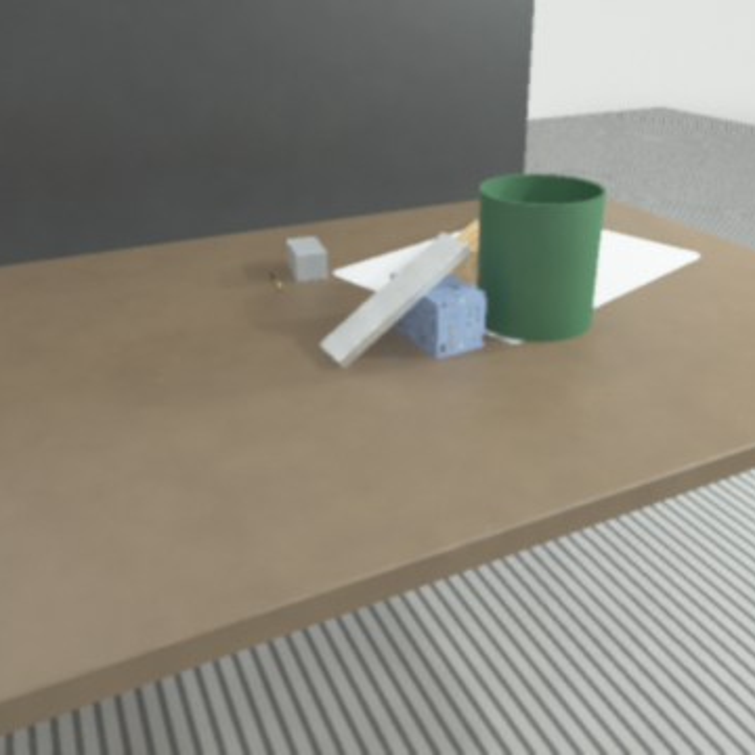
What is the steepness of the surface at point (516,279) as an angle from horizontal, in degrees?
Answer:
90°
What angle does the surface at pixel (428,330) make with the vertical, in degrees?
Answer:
0°
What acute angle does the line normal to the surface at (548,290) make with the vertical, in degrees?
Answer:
90°
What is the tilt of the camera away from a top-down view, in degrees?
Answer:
62°
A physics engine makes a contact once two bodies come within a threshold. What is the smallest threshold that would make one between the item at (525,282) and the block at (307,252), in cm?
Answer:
22 cm
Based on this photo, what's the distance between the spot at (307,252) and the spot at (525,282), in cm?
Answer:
32 cm
